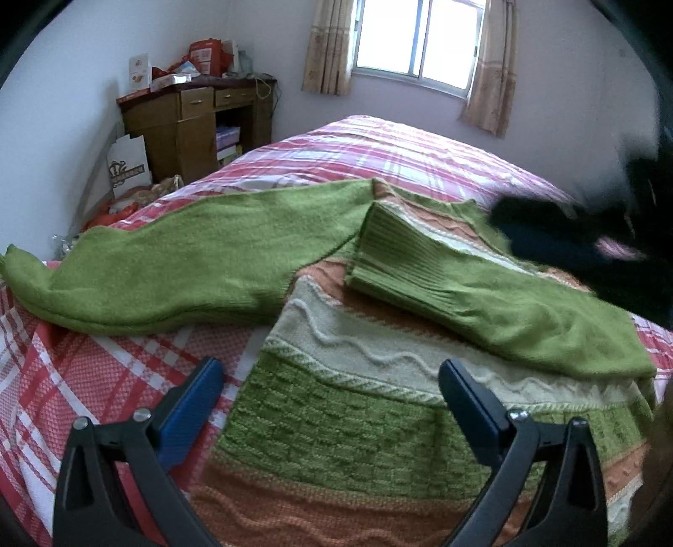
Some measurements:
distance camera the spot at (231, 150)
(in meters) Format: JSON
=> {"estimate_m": 1.598}
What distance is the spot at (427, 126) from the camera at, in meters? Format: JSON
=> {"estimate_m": 1.647}
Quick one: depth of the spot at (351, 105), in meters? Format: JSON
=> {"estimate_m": 1.692}
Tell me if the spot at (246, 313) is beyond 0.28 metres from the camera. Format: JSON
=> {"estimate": false}
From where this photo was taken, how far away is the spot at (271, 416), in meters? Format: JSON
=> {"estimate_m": 0.086}
